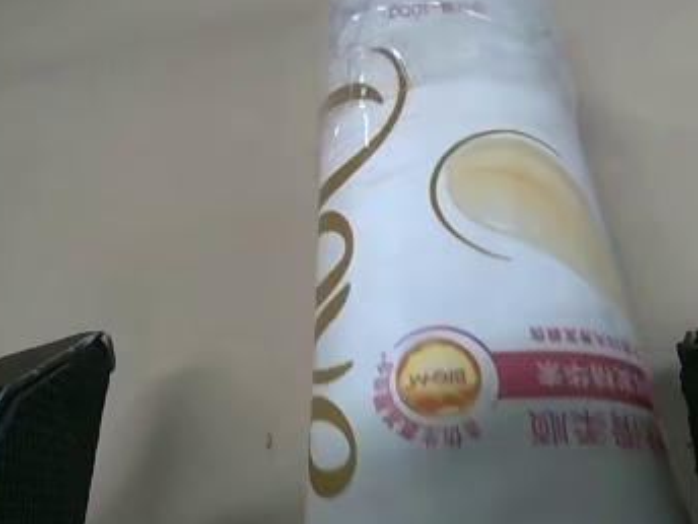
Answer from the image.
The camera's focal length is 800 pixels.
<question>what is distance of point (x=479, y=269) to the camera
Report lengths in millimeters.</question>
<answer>I'd say 103 millimeters.</answer>
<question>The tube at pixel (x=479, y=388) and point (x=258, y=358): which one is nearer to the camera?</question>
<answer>That's the tube at pixel (x=479, y=388).</answer>
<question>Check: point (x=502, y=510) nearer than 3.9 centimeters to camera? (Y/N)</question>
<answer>N</answer>
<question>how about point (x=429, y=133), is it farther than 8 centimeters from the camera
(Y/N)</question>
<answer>Y</answer>
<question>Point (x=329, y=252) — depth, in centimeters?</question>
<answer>Close to 11.5 centimeters.</answer>
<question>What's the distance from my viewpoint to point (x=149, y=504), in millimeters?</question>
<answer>109 millimeters or so.</answer>
